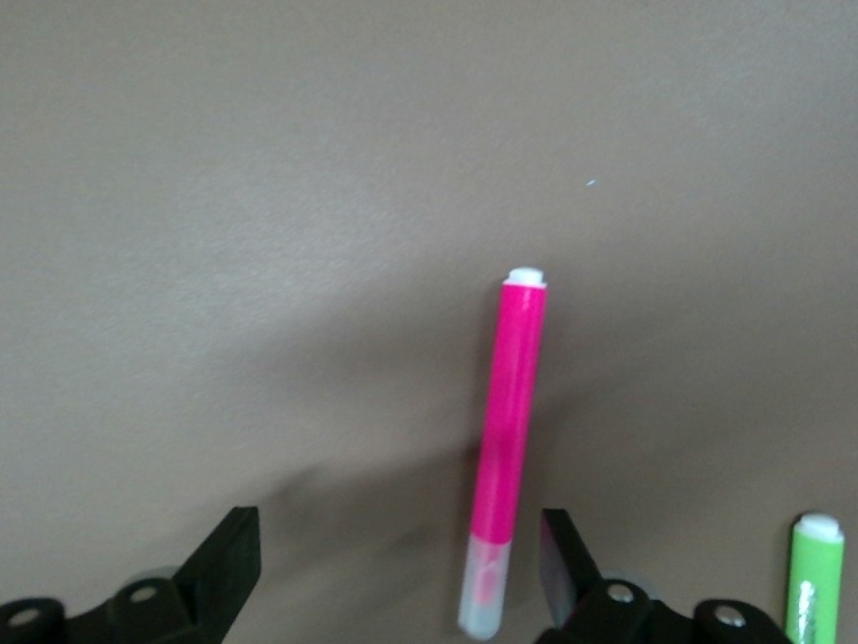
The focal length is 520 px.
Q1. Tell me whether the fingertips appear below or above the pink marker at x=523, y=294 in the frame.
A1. The fingertips appear below the pink marker at x=523, y=294 in the frame.

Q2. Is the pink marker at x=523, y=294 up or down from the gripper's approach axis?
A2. To aim directly at the pink marker at x=523, y=294, the end effector must shift, in its own frame, up.

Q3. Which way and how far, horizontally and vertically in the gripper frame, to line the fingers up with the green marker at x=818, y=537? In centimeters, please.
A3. Shift 15.7 centimeters to the right and 2.0 centimeters down.

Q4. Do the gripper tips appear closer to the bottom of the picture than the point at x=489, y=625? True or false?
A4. False.

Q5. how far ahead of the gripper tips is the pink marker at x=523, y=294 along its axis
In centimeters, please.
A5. It's 2.1 centimeters.

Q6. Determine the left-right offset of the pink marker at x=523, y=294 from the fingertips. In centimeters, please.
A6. Best guess: 4.1 centimeters to the right.

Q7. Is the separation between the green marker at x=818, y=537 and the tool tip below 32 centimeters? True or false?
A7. True.

